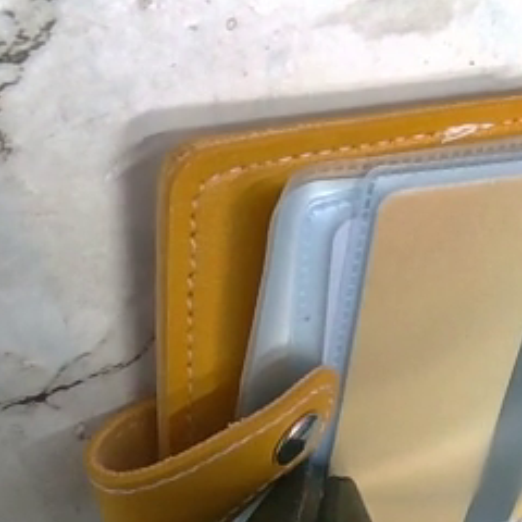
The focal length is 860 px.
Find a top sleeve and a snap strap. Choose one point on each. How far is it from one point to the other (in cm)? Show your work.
Top sleeve: pixel (301, 259), depth ≈ 11.4 cm
Snap strap: pixel (205, 488), depth ≈ 12.1 cm
Offset in the image plane ≈ 3.4 cm
Depth offset = 12.1 - 11.4 = 0.7 cm
Straight-line distance = √(offset in the image plane² + depth offset²) = √(3.4² + 0.7²) = 3.5 cm
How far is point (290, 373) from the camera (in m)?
0.126
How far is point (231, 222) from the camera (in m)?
0.109
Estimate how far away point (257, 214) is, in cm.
11.0
